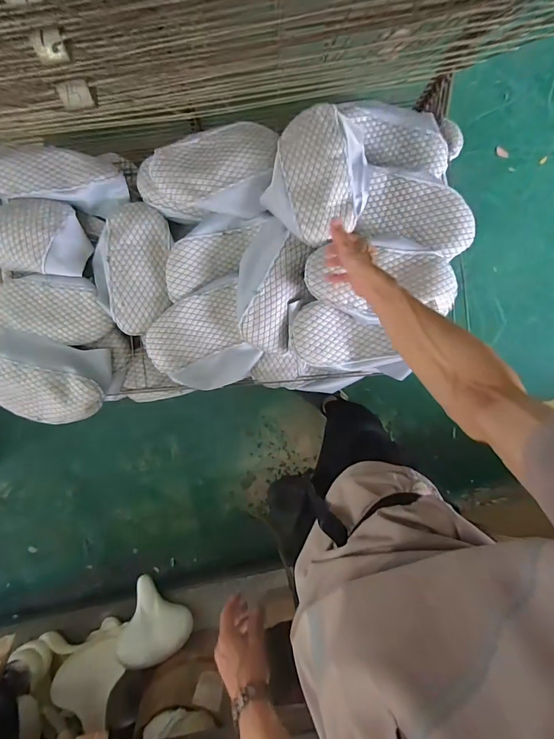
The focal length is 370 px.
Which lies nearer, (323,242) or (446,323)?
(446,323)

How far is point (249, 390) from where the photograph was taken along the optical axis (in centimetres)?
143.4

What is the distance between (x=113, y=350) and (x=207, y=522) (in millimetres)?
852

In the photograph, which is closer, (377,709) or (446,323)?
(377,709)

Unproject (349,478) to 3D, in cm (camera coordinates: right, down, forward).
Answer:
(9.6, 14.5, 52.9)

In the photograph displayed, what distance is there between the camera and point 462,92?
1309mm

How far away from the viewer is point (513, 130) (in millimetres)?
1343

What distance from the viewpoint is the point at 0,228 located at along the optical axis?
0.774 m

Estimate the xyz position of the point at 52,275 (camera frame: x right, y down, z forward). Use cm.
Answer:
(-53.0, -22.2, 82.6)

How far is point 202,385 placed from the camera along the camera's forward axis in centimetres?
88.8

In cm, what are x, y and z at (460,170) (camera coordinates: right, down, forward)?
(67.9, -74.4, 138.3)

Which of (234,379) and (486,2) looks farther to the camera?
(234,379)

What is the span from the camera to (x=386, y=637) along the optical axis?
0.319m

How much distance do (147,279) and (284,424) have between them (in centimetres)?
79.6

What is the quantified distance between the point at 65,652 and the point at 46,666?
7.1 cm

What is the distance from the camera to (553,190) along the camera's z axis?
1354 mm

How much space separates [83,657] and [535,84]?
8.045 ft

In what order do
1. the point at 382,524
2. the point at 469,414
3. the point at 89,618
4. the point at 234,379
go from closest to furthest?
the point at 469,414 → the point at 382,524 → the point at 234,379 → the point at 89,618

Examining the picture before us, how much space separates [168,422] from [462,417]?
4.218ft

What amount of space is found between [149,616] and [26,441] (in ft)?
2.682

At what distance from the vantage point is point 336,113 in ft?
2.583

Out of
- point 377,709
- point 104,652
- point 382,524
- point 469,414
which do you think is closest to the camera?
point 377,709

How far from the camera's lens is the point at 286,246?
80.8 cm
